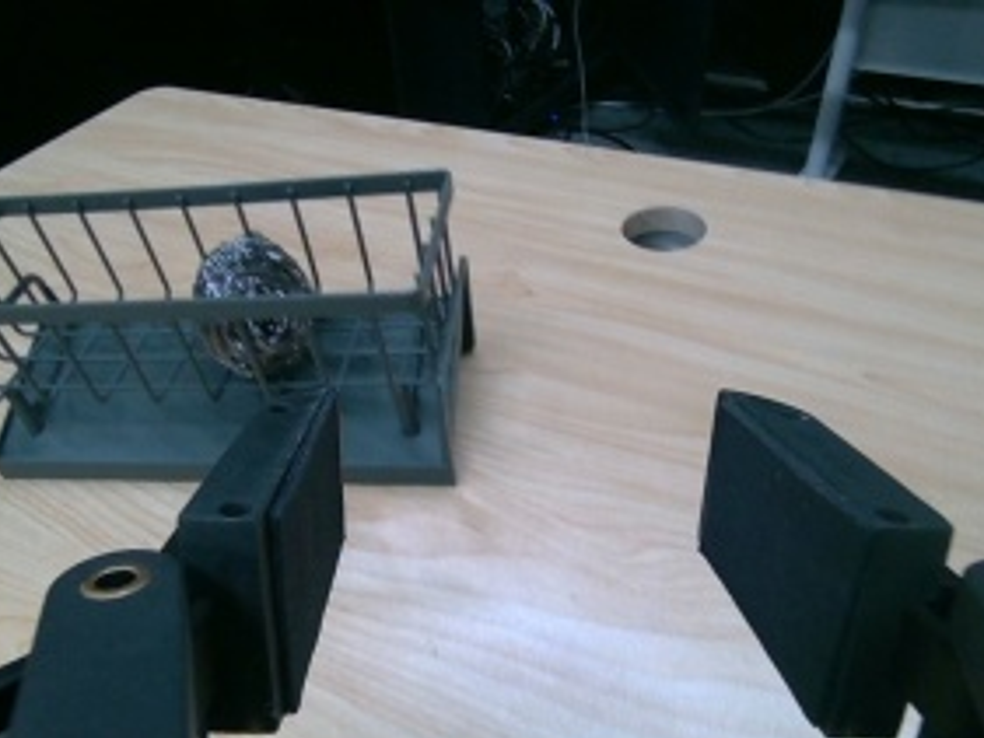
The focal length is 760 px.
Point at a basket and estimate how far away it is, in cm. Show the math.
Pixel: (89, 389)
Opposite edges: (175, 190), (175, 477)
Size in the image = 477 - 190 = 287 px
Actual size ≈ 13.2 cm
Distance = focal length * actual size / size in the image = 760 * 13.2 / 287 = 35.0 cm
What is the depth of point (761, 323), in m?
0.388
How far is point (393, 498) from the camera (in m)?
0.337
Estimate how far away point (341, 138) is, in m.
0.600
